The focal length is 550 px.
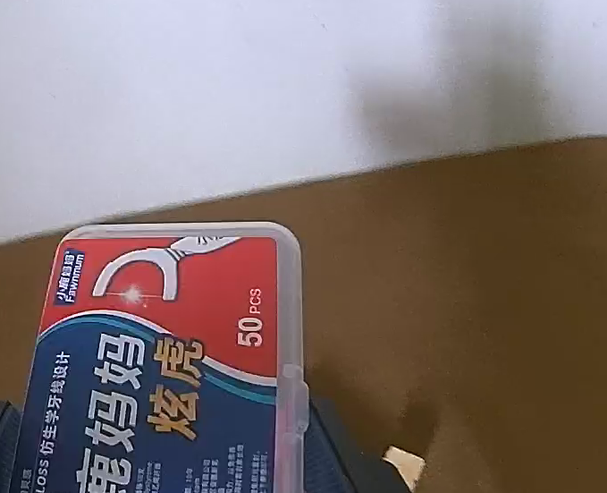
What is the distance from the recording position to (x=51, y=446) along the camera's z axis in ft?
0.326

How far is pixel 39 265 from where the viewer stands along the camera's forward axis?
0.392 metres

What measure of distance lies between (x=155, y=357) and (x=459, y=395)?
0.800 ft

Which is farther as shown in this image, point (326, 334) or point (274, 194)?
point (274, 194)

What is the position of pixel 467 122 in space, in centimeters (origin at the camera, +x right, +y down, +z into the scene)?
(16.1, -11.7, 50.8)

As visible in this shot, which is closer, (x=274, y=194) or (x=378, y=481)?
(x=378, y=481)

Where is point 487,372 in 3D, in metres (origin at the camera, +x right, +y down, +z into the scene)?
(0.117, 0.075, 0.325)

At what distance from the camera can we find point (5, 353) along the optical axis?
324 mm

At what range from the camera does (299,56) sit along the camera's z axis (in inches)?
16.37

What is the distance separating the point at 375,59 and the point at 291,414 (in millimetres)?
384

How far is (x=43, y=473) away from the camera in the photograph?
96 mm

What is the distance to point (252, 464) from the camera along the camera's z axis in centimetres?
10.3

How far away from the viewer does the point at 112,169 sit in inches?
16.44

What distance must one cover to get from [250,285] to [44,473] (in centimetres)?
6.1

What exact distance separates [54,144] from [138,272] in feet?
1.028

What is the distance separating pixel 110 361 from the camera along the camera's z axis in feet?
0.366

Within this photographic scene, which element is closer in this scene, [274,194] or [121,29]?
[121,29]
